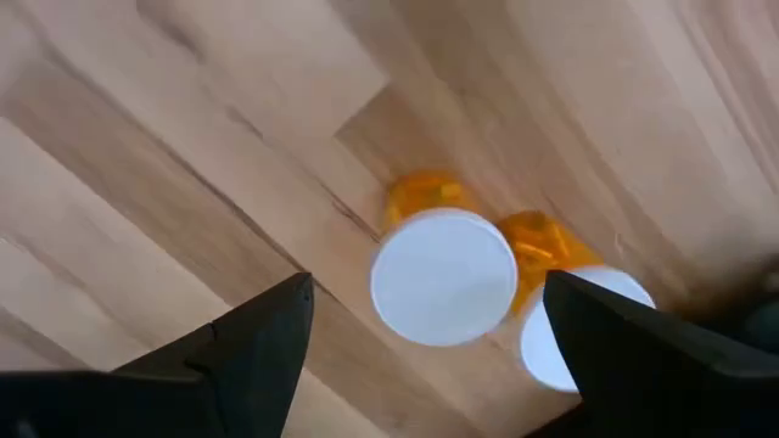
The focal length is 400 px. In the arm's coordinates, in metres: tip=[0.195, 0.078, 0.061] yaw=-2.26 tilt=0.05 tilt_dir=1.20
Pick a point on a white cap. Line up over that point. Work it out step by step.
White cap: pixel (444, 265)
Going straight down, the gripper lands at: (435, 269)
Offset right in the image ≈ 0.003 m
Offset up in the image ≈ 0.001 m
Image right, in the arm's axes = (cos(yaw), sin(yaw)) = (cos(-2.26), sin(-2.26)) = (-0.636, -0.772)
Image up, in the arm's axes = (-sin(yaw), cos(yaw)) = (0.772, -0.636)
Move = offset right × image right + offset up × image up = 0.003 × (-0.636, -0.772) + 0.001 × (0.772, -0.636) = (-0.001, -0.003) m
Goal = tip + move = (0.195, 0.078) + (-0.001, -0.003) = (0.194, 0.075) m
Distance to move = √((-0.001)² + (-0.003)²) = 0.003 m
Lined up before the move (within 0.02 m)? 0.003 < 0.02, so yes
